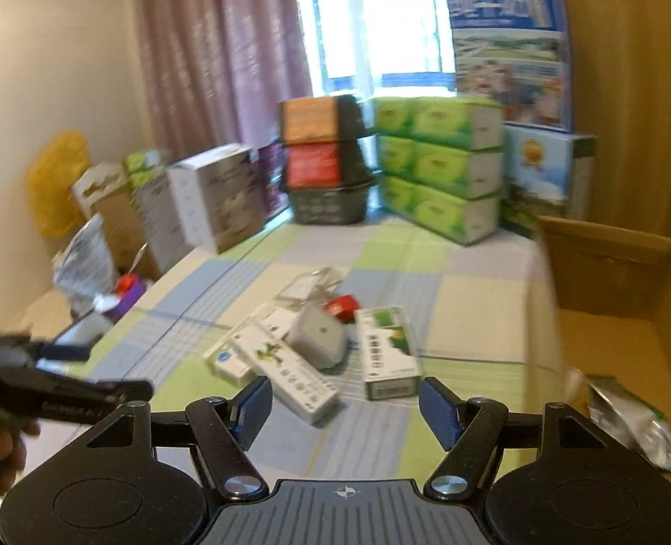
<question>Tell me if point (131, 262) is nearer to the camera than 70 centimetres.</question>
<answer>no</answer>
